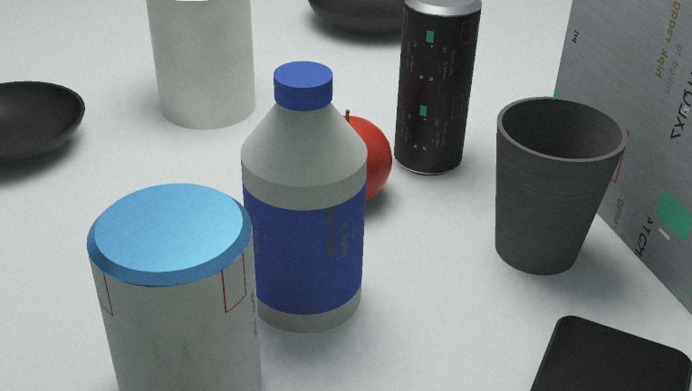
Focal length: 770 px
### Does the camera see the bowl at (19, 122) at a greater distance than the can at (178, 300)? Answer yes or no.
Yes.

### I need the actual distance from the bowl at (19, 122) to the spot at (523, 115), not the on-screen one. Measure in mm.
403

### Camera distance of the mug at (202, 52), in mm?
594

